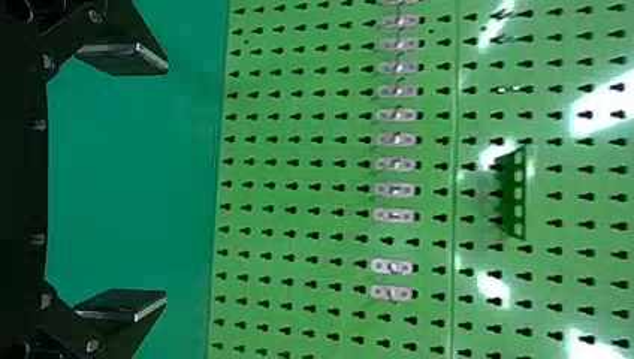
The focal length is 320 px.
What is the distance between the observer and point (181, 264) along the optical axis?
626 millimetres

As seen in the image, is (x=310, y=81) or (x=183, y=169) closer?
(x=183, y=169)

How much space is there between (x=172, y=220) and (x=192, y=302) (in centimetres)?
19.0

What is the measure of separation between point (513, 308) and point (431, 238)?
0.190 meters

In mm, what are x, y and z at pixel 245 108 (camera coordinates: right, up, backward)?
(-162, 165, -719)

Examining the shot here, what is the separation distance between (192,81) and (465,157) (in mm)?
550

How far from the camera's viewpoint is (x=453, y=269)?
610 mm

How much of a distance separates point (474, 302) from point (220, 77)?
0.699m

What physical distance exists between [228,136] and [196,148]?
9.3 cm

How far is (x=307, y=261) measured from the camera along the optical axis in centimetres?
68.7

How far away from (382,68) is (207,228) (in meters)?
0.499

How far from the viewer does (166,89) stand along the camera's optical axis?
560 mm

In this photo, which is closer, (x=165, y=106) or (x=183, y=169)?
(x=165, y=106)

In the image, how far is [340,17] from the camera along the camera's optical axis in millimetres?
690

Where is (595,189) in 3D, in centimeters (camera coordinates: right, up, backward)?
(49.6, -1.2, -57.2)

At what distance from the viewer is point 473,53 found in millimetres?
630

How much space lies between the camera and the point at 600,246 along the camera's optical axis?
564 millimetres

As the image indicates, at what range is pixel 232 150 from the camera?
2.358 feet

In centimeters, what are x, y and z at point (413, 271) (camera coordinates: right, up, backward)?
(18.8, -17.7, -63.9)

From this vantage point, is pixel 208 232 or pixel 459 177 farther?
pixel 208 232

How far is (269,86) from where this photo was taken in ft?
2.334
